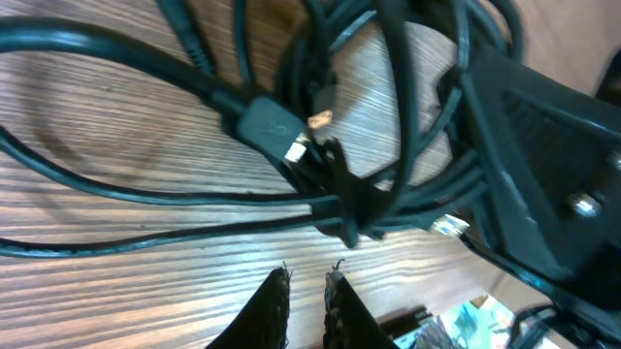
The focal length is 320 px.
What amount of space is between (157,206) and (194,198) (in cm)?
1.8

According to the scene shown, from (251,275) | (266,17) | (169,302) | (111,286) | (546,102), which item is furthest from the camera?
(251,275)

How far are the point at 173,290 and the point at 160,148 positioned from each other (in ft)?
0.321

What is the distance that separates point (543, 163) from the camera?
10.7cm

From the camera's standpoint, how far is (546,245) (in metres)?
0.105

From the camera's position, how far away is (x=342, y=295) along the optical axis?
0.076 meters

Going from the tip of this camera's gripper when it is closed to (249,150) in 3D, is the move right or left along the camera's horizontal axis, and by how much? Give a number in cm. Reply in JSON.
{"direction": "left", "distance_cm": 3.2}

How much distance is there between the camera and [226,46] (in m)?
0.136

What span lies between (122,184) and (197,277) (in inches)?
3.30

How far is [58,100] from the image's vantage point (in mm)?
114

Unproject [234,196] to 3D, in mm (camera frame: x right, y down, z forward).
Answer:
(-44, 12, 179)

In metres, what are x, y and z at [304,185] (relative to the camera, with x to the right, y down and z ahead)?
(-0.003, 0.005, 0.146)

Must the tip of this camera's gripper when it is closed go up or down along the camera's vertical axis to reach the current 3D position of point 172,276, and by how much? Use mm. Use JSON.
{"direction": "down", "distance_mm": 27}

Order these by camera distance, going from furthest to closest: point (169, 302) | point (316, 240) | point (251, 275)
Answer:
point (316, 240) → point (251, 275) → point (169, 302)

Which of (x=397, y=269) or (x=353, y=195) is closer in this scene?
(x=353, y=195)

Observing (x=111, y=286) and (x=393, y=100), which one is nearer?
(x=111, y=286)

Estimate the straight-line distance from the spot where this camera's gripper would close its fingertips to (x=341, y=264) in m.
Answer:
0.204

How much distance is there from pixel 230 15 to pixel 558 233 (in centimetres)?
14.8

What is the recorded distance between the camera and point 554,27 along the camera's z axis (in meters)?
0.284

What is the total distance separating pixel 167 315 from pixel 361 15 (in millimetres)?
205

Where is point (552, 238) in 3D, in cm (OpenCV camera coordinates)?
(8.1, 2.1, 10.5)

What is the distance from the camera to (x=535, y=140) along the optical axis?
10.7 centimetres

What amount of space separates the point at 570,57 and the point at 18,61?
1.473 feet

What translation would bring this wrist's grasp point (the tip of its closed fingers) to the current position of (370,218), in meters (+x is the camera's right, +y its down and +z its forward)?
(0.024, -0.017, 0.028)

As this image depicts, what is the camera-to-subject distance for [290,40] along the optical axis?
0.151m

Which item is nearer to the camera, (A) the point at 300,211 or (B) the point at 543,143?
(B) the point at 543,143

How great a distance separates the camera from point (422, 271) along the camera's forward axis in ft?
1.402
